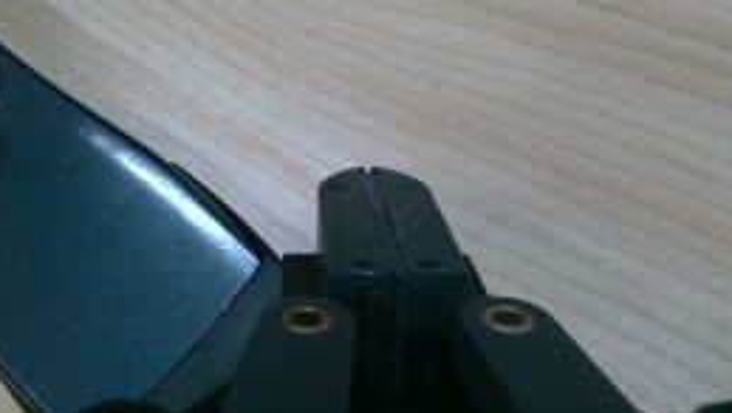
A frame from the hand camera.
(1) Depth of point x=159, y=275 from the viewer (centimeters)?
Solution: 8.9 centimeters
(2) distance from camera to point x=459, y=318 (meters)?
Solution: 0.071 meters
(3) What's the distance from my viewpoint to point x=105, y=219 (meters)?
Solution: 0.112 meters
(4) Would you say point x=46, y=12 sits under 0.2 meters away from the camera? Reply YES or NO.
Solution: YES
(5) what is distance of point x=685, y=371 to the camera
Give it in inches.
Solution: 4.3 inches
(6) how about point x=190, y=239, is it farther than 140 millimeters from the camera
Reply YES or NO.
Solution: NO
